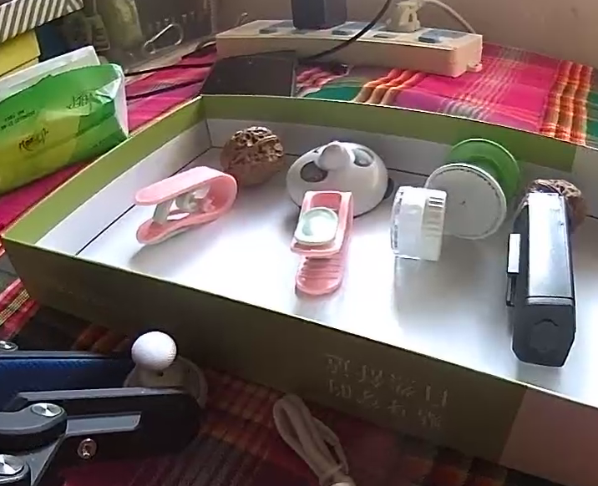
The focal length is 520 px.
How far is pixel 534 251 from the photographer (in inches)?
6.12

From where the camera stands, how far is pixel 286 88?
1.189 feet

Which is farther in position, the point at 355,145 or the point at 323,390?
the point at 355,145

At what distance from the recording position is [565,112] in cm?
33.3

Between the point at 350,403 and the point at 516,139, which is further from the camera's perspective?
the point at 516,139

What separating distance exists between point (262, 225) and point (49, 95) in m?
0.224

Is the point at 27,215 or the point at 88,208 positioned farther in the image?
the point at 88,208

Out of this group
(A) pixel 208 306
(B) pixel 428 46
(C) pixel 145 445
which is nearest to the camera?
(C) pixel 145 445

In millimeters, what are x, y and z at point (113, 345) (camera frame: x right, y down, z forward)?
(-69, 35, 180)

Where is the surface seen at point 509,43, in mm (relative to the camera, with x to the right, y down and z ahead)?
(218, -233, 506)

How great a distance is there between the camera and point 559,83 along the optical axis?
0.392 m

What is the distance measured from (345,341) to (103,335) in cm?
10.7

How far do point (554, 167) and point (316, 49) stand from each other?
11.62 inches

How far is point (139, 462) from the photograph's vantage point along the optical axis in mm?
139

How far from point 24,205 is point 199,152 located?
0.122 metres

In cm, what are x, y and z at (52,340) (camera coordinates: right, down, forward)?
(-10.1, 3.4, 19.0)

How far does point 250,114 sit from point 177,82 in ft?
0.716

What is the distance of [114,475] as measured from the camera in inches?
5.37

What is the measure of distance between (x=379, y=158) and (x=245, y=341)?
0.473 ft

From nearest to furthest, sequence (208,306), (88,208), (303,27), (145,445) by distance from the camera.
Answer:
(145,445)
(208,306)
(88,208)
(303,27)

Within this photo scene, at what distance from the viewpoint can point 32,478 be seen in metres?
0.078

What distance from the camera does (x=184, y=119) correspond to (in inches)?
11.12

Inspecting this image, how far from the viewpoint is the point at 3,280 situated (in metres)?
0.236
